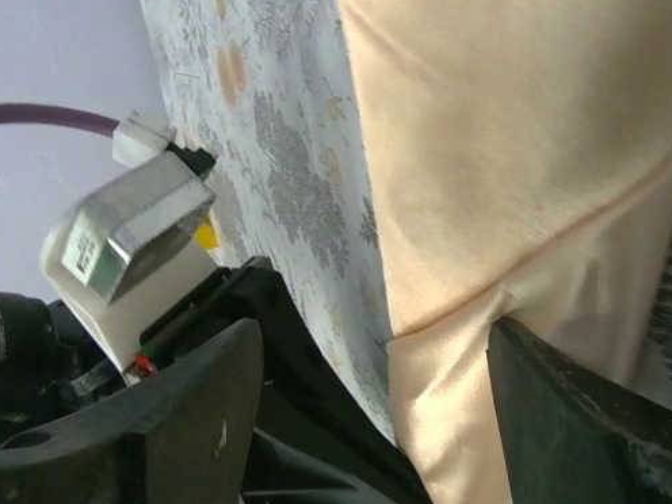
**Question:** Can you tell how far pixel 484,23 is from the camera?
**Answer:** Roughly 112 mm.

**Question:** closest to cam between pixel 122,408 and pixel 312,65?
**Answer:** Pixel 122,408.

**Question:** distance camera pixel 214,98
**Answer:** Roughly 454 mm.

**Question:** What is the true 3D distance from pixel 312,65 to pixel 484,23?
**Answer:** Roughly 143 mm.

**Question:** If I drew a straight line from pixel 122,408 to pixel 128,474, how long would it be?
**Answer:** Roughly 21 mm.

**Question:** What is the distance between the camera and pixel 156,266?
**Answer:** Roughly 223 mm.

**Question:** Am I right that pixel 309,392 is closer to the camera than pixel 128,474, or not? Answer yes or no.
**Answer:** No.

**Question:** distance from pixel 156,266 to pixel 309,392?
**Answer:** Roughly 76 mm.

